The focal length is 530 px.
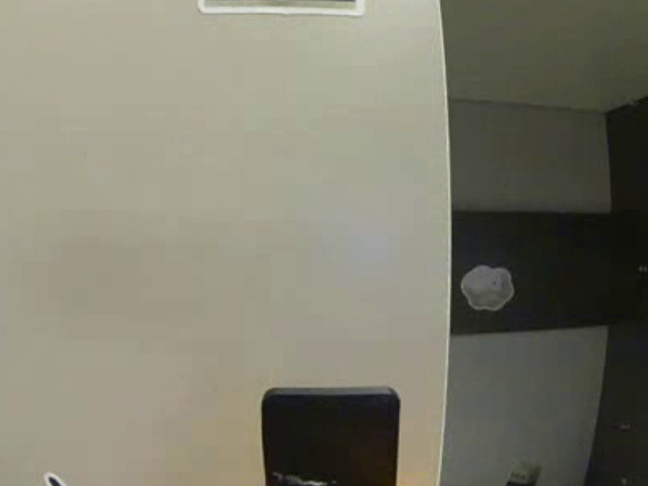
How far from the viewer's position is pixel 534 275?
1.501ft

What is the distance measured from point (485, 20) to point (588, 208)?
0.901 feet

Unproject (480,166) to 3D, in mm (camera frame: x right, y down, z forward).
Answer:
(141, -79, 453)

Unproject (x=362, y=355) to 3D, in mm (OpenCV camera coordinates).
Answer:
(11, 36, 143)

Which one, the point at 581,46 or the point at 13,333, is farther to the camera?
the point at 581,46

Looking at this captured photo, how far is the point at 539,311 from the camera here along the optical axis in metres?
0.458

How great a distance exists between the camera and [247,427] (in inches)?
5.59

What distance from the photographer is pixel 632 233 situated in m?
0.418

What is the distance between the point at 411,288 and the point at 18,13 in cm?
16.2

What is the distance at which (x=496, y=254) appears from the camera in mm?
455

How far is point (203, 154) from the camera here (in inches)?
5.55

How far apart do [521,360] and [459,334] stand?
7.4 cm

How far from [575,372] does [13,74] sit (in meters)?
0.523

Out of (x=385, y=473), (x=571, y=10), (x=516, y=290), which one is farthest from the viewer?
(x=516, y=290)

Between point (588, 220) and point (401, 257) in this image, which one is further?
point (588, 220)

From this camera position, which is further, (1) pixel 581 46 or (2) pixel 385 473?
(1) pixel 581 46

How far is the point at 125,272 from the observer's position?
14.0 centimetres

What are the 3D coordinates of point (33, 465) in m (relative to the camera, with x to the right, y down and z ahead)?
(-0.096, 0.083, 0.139)

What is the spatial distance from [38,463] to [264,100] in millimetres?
149

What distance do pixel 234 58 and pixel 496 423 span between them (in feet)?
1.499

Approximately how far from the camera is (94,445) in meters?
0.140

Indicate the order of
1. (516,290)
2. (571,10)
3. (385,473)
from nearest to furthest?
(385,473) < (571,10) < (516,290)

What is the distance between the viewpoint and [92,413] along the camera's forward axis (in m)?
0.140
